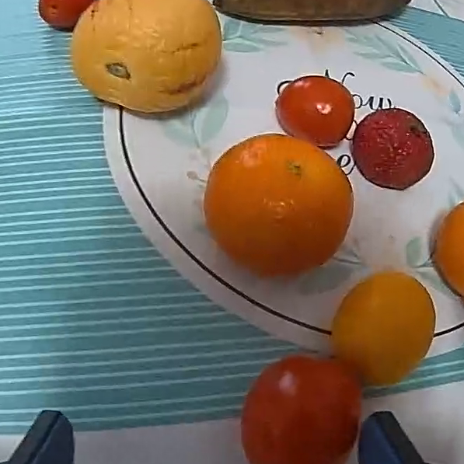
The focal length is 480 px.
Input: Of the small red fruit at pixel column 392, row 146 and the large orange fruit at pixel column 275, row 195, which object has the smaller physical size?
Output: small red fruit
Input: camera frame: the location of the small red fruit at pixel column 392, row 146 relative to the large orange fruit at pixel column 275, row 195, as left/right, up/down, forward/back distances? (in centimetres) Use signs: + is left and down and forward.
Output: [-4.9, -2.7, +3.2]
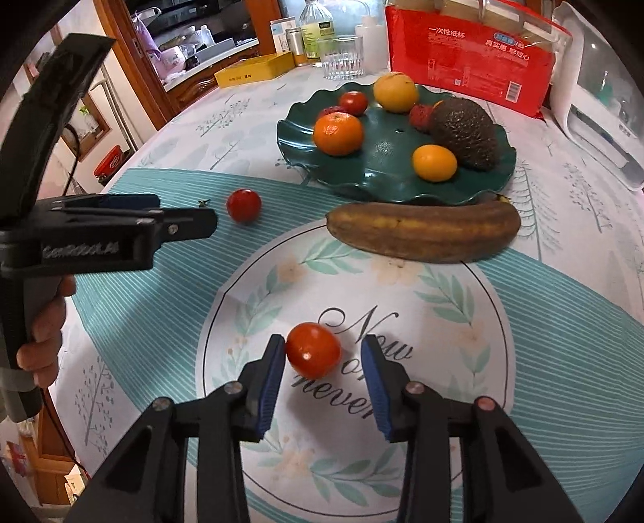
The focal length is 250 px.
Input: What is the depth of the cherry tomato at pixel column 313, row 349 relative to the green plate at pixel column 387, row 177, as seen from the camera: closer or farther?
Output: closer
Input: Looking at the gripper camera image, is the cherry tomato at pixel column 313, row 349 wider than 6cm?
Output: No.
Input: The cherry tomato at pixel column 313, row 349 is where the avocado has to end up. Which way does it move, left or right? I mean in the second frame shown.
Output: left
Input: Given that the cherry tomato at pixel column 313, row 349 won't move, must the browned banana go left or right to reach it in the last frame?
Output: left
